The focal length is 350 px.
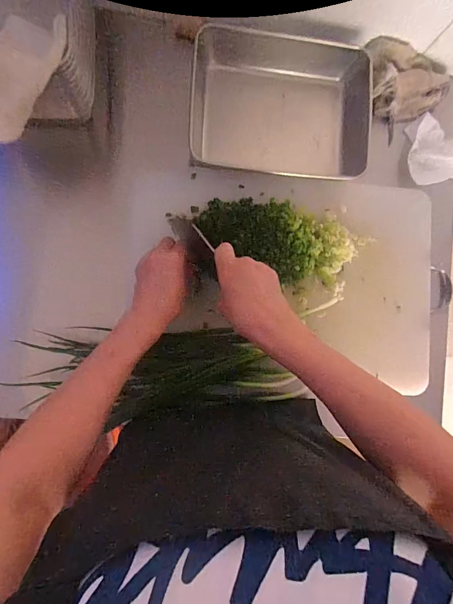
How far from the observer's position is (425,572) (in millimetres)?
153

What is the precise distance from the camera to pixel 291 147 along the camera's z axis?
0.545 meters

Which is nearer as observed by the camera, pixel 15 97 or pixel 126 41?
pixel 15 97

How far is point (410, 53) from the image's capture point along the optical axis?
534 millimetres

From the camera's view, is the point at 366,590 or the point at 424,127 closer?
the point at 366,590

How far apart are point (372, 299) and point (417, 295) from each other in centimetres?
6.9

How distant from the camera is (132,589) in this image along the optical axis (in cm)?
14.7

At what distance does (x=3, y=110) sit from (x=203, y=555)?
450mm

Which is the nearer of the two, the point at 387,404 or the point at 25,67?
the point at 387,404

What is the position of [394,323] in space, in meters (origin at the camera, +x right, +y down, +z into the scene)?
(0.254, 0.032, 0.533)

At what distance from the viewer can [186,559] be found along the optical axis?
155 mm

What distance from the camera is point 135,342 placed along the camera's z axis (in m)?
0.385

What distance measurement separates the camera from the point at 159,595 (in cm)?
14.3

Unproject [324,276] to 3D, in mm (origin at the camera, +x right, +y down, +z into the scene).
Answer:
(143, -37, 515)

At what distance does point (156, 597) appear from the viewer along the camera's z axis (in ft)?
0.469

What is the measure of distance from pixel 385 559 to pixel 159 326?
11.80 inches

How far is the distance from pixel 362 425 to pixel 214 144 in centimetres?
43.1

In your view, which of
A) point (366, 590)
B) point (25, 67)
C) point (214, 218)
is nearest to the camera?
point (366, 590)

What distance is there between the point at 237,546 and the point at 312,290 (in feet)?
1.304

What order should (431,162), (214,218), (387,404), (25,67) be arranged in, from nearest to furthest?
(387,404) → (25,67) → (214,218) → (431,162)

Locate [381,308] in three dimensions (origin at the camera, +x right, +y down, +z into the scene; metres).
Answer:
(0.234, 0.010, 0.533)

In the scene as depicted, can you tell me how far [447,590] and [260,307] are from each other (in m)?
0.252

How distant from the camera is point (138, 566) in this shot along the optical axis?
0.507 ft
